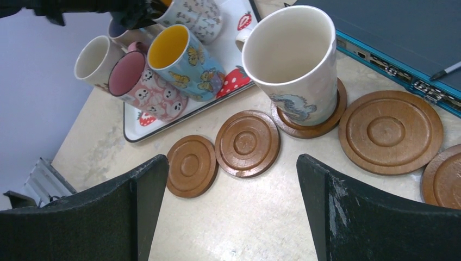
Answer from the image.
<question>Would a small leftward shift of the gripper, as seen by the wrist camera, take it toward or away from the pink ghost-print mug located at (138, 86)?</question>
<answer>toward</answer>
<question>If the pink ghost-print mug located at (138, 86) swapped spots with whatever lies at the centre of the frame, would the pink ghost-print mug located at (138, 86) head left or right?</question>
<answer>right</answer>
